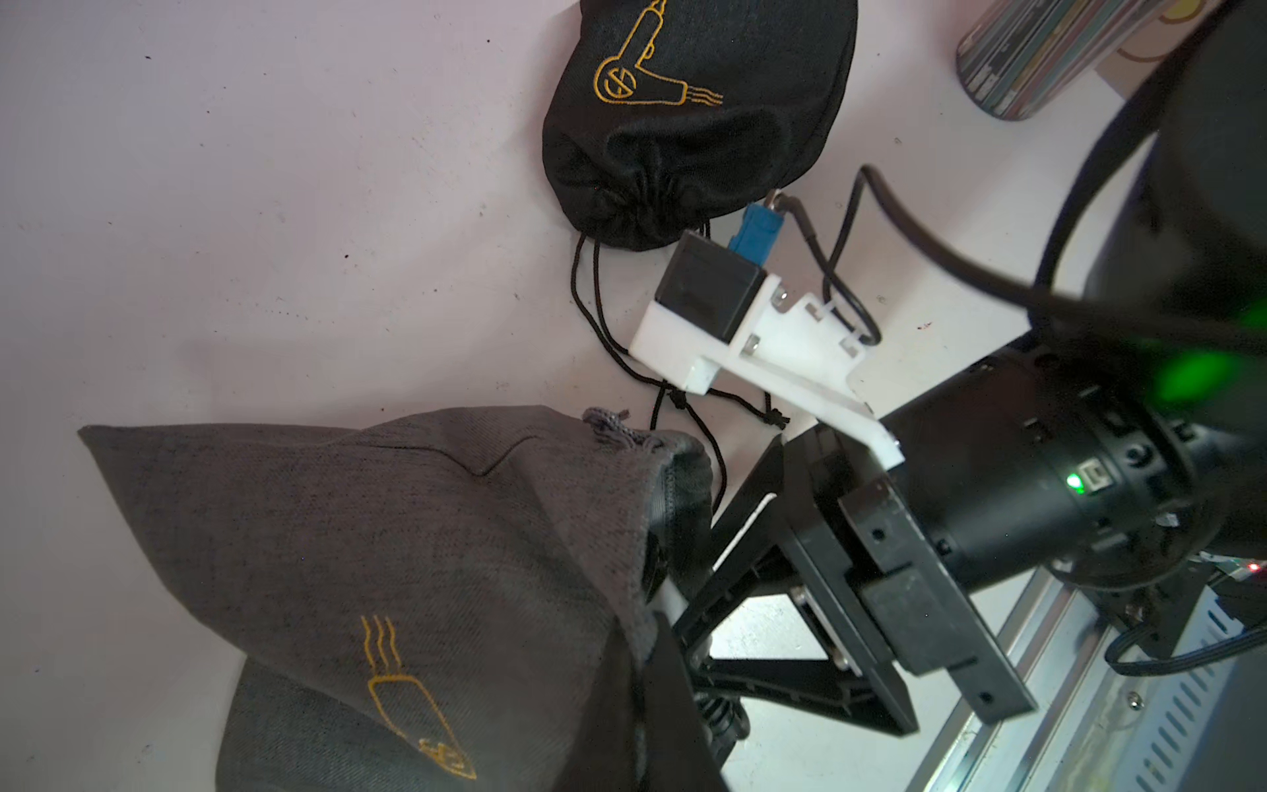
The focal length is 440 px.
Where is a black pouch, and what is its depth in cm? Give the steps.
Pixel: (697, 94)
Endpoints: (544, 125), (831, 125)
Size in pixels = 831 − 544 = 287 px
Real size ≈ 16.7 cm
Depth = focal length × real size ÷ size in pixels = 440 × 16.7 ÷ 287 = 25.6 cm
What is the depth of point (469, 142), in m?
0.28
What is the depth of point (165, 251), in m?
0.24
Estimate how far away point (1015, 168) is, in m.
0.35
